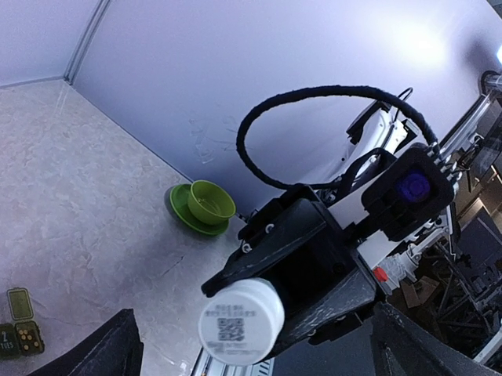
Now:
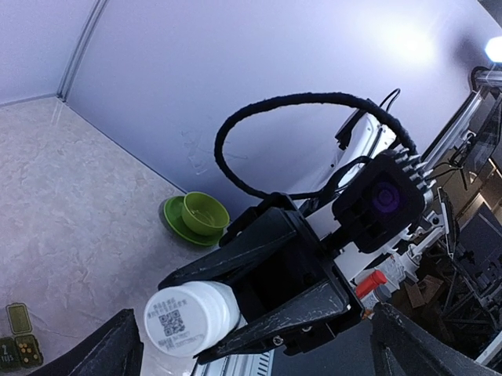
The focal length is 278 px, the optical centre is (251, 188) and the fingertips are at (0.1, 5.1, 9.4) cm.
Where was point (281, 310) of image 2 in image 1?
[325, 301]
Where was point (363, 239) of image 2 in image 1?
[393, 228]
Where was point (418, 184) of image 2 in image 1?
[447, 176]
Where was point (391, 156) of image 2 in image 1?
[423, 149]
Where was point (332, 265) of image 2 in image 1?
[357, 254]
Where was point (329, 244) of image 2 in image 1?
[353, 234]
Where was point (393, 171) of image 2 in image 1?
[425, 163]
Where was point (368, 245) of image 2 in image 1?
[397, 234]
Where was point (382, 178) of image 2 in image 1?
[413, 170]
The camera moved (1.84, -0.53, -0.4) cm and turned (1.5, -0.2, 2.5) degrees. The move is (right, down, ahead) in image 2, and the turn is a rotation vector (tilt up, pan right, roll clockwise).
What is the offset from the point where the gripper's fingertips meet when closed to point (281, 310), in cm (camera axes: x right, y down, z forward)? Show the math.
Same point in image 1: (325, 301)
Lens distortion: noticeable, but triangulation still works here
Corrected for the turn = (325, 301) rotated by (-1.5, 0.2, -2.5) degrees = (332, 306)
Parallax in x = 332 − 281 = 51 px
Pixels from centre = 332 − 251 = 81 px
Depth = (focal length × move right − pixels from centre × move ahead) ÷ parallax = (278 × 1.84 − 81 × (-0.4)) ÷ 51 = (511.52 − (-32.4)) ÷ 51 = 543.92 ÷ 51 = 10.7 cm
Right of the camera ≈ 1.2 cm
Down from the camera ≈ 5.1 cm
Offset = (right, down, depth) − fingertips = (1.2, 5.1, 10.7) − (0.1, 5.1, 9.4) = (1.1, 0.0, 1.3) cm
If I closed now, would that point be between the fingertips? maybe
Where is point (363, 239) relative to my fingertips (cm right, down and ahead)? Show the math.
Same point in image 1: (393, 228)
Lens distortion: too large to triangulate
Depth by eye ≈ 13.0 cm
Right of the camera ≈ 5.6 cm
Down from the camera ≈ 2.6 cm
Offset = (right, down, depth) − fingertips = (5.6, 2.6, 13.0) − (0.1, 5.1, 9.4) = (5.5, -2.5, 3.6) cm
If I closed now, would that point be between the fingertips? no
